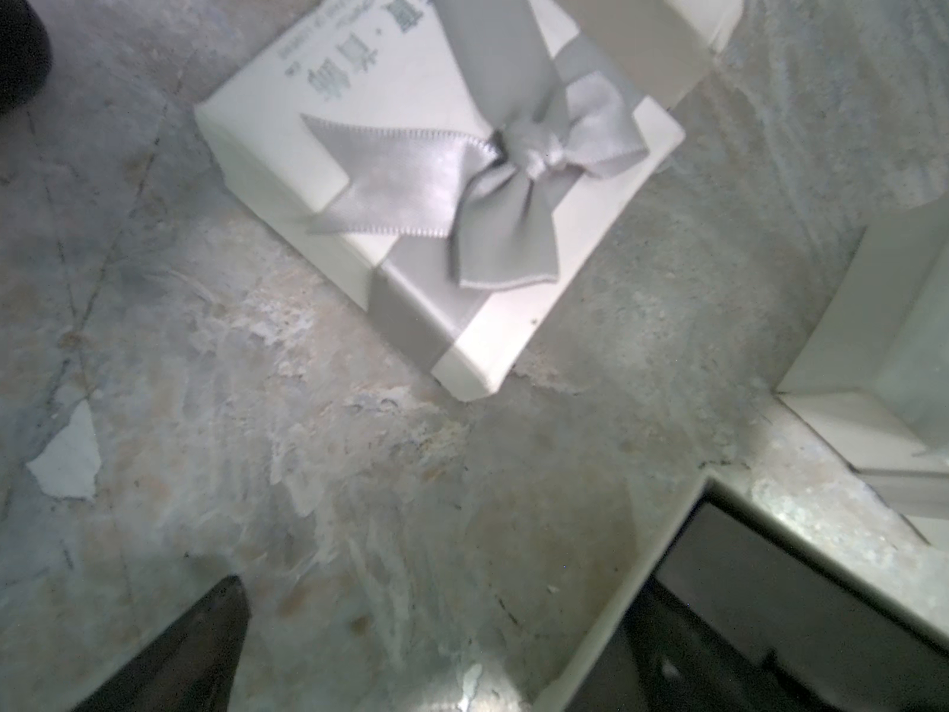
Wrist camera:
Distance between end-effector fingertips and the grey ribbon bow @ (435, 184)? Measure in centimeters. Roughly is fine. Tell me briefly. Distance from the claw tips to the grey ribbon bow @ (435, 184) is estimated at 8 cm.
